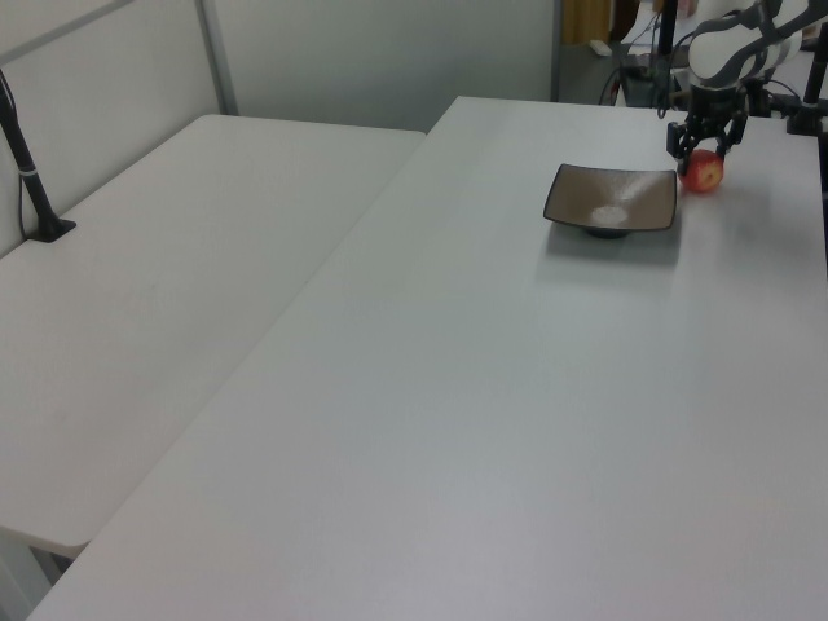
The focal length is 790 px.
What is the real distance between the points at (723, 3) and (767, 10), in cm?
16.6
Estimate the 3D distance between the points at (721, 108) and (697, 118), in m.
0.045
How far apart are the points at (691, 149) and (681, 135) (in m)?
0.042
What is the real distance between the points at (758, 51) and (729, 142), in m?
0.327
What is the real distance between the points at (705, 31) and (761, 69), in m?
0.108
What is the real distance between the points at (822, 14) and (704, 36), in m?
0.178
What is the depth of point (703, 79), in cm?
120.4
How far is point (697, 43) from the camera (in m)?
1.184
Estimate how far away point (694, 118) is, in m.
1.379
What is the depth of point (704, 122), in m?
1.387
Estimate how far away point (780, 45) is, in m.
1.181
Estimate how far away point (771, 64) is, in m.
1.199
